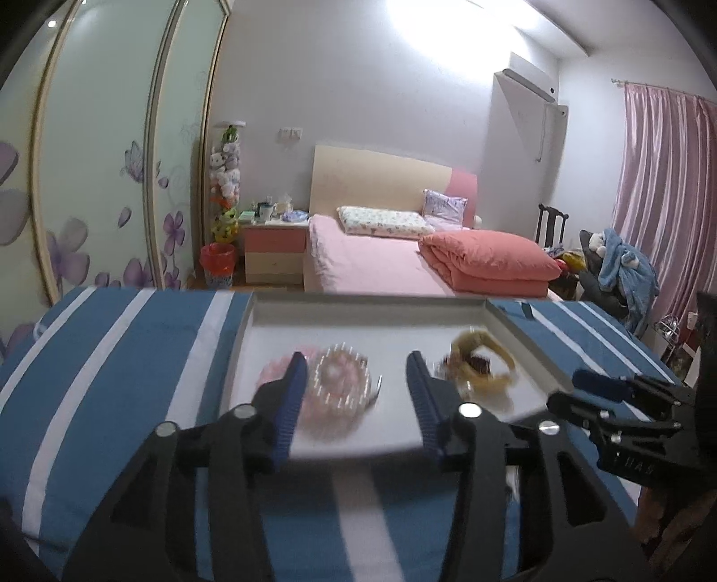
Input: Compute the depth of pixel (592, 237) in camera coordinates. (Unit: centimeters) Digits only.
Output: 158.4
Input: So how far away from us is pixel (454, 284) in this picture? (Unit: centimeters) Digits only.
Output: 126.3
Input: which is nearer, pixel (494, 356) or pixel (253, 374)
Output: pixel (253, 374)
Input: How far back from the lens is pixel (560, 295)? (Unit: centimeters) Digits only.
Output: 213.0
